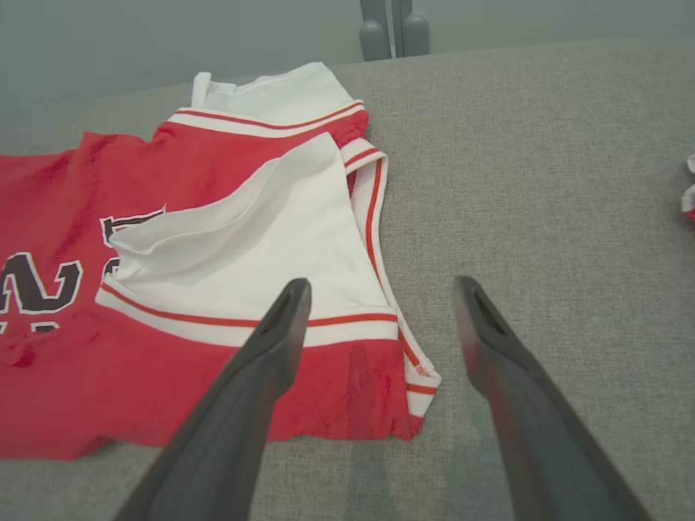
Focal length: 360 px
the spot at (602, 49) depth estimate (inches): 11
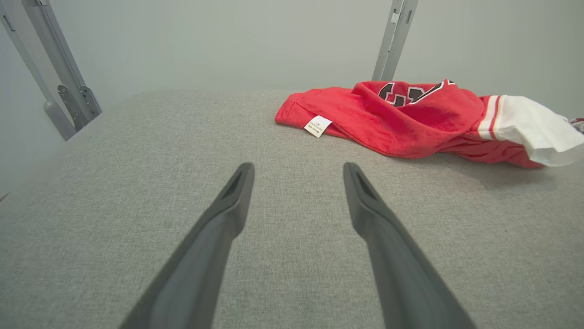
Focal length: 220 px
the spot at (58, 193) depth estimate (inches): 9
